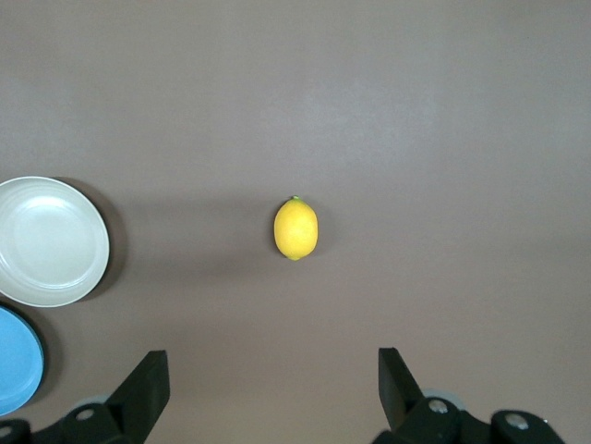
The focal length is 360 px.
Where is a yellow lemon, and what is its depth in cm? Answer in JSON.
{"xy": [295, 229], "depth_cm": 49.5}
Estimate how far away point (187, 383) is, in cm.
59.6
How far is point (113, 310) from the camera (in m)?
0.571
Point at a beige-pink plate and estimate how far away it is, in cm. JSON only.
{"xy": [46, 240], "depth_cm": 53.6}
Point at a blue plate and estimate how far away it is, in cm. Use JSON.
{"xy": [14, 362], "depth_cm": 56.8}
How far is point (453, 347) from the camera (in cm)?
60.1
